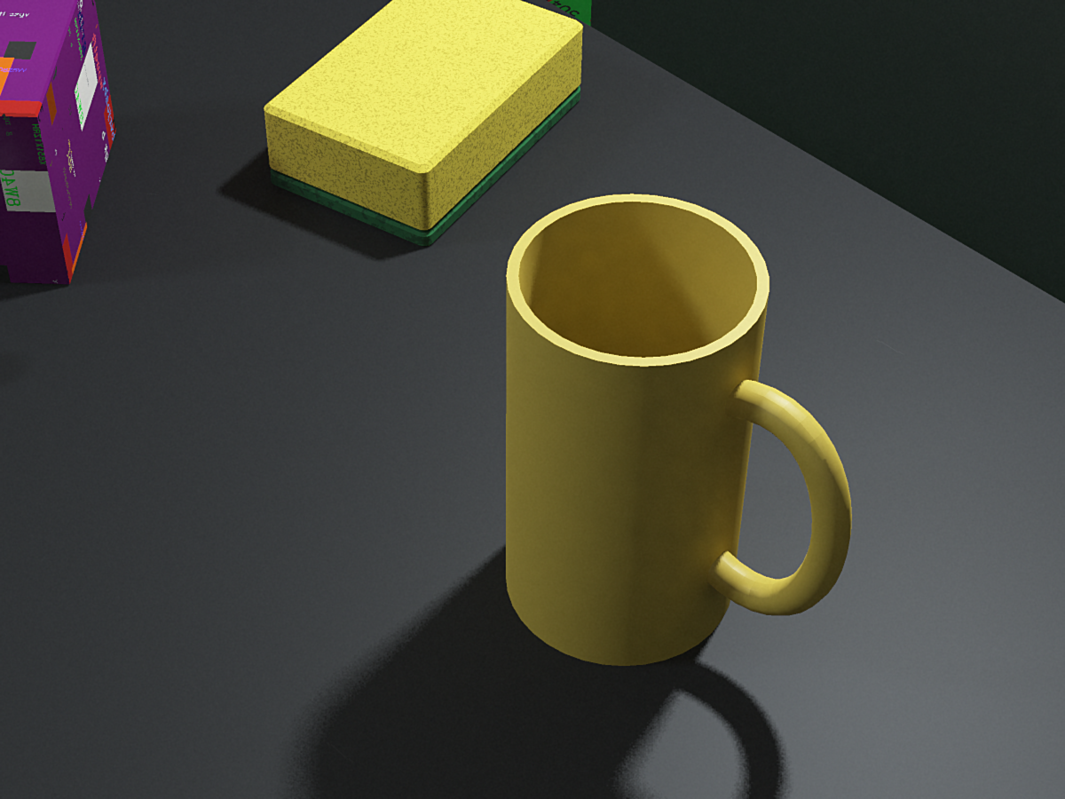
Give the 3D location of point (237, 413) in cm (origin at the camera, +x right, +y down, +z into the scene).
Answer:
(-9.2, 0.4, 63.8)

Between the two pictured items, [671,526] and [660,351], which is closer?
[671,526]

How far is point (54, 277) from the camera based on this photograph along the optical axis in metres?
0.678

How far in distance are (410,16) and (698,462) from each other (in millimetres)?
281

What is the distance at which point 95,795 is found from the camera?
535mm

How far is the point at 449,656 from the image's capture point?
0.570m

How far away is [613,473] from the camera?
515 millimetres

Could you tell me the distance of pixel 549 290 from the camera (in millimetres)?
542

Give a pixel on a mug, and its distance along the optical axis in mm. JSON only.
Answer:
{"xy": [646, 431], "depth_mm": 504}

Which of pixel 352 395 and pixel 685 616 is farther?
pixel 352 395

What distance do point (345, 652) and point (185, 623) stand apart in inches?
1.84

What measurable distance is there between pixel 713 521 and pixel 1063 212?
481 millimetres

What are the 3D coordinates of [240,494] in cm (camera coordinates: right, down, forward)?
(-8.8, 2.9, 61.3)

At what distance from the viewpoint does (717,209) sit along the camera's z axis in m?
0.713

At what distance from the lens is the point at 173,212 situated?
2.324ft

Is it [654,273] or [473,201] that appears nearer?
[654,273]

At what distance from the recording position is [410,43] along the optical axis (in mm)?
724

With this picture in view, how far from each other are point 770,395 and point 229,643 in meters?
0.174
